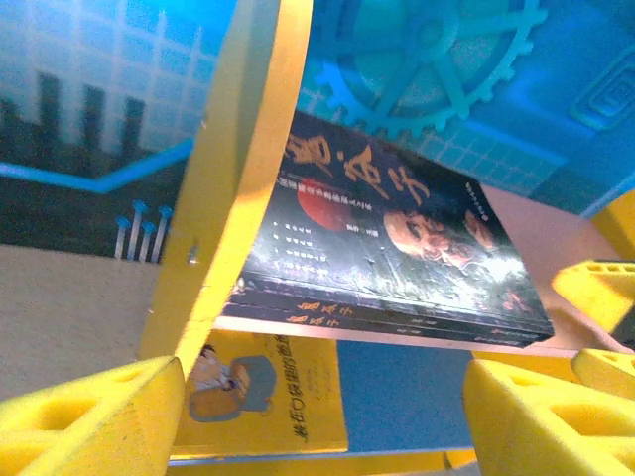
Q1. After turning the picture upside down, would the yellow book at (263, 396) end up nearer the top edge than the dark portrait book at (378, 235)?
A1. yes

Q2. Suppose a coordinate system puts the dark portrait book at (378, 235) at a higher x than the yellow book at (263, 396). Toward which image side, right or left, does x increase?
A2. right

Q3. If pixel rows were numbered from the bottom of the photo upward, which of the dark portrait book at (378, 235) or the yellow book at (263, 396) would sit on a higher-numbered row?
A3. the dark portrait book

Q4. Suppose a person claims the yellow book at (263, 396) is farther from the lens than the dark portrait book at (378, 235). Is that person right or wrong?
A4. right

